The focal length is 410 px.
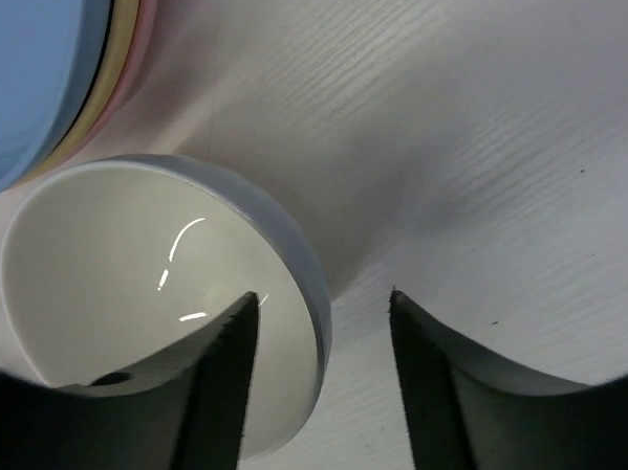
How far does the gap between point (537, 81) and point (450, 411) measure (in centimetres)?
11.6

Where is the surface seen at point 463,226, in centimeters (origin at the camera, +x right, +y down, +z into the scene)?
(6.0, -0.3, 15.7)

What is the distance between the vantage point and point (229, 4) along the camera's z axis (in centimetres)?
14.6

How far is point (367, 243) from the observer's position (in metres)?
0.169

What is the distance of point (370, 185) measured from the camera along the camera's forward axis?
159 millimetres

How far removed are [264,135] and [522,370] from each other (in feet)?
0.408

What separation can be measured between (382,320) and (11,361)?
23.1 cm

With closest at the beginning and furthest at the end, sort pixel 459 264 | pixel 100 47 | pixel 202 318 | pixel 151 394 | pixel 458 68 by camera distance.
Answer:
pixel 151 394, pixel 100 47, pixel 458 68, pixel 459 264, pixel 202 318

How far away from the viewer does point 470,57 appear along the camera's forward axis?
0.135 m

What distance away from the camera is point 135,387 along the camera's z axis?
6.7cm

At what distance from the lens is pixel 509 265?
0.523 ft

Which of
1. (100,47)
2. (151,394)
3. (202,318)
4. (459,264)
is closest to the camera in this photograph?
(151,394)

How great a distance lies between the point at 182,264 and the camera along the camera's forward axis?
185mm

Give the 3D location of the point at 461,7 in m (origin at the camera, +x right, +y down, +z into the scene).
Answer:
(0.049, -0.075, 0.131)

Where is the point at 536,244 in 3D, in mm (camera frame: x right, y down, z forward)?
(88, 4, 154)

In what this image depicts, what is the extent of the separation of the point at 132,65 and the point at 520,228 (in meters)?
0.153

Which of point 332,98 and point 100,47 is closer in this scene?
point 100,47

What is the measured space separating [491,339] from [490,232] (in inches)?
2.04

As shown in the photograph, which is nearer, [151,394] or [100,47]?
[151,394]

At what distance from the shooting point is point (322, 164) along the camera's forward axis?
160 mm

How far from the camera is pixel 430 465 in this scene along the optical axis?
91 millimetres

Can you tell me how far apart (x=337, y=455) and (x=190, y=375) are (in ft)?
0.586
